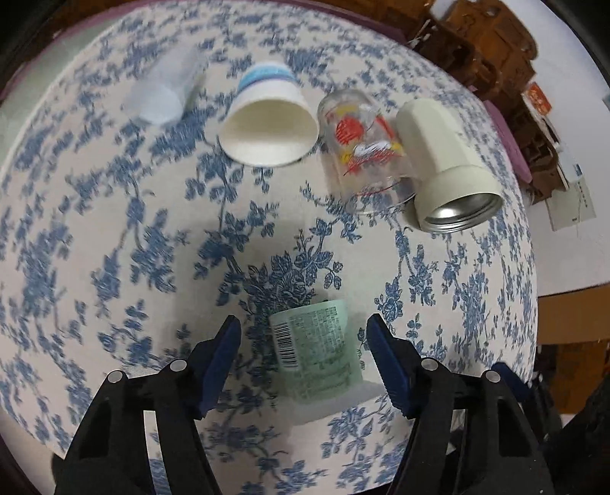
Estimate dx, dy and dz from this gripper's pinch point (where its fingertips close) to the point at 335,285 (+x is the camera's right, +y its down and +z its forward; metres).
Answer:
(0.024, -0.015, 0.049)

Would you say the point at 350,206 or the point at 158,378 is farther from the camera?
the point at 350,206

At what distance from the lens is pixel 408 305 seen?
0.197 m

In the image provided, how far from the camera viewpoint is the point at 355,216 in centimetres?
19.7

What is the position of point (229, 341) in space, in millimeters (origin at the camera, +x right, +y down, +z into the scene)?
(-34, 38, 98)

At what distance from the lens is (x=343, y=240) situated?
0.619ft

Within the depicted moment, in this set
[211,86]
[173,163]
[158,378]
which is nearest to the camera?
[158,378]

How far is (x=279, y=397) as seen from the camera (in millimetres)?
149

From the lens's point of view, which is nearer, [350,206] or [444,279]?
[350,206]

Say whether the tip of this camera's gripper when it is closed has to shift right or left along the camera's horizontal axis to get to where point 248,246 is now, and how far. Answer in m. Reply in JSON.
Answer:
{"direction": "left", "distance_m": 0.040}

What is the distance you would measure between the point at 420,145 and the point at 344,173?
0.308 ft

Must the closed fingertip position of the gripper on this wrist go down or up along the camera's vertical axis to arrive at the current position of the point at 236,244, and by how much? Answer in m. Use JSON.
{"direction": "up", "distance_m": 0.045}

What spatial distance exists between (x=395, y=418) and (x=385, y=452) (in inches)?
1.63

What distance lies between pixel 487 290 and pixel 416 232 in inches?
6.03

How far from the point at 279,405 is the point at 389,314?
0.117 metres

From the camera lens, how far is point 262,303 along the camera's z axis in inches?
6.33

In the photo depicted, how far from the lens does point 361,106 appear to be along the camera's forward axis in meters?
0.157

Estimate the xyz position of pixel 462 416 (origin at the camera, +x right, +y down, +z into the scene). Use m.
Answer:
(0.201, 0.201, 0.196)

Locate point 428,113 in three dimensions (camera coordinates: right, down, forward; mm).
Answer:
(125, -148, 179)

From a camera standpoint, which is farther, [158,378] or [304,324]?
[304,324]

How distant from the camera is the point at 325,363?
0.370 feet

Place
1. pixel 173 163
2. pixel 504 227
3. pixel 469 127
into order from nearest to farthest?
1. pixel 173 163
2. pixel 504 227
3. pixel 469 127

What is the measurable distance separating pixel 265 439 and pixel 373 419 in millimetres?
95

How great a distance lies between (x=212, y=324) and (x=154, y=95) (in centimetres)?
19.6

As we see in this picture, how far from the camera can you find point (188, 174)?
0.161 meters

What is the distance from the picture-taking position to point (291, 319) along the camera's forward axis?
119 millimetres

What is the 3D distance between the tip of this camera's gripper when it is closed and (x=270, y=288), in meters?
0.044
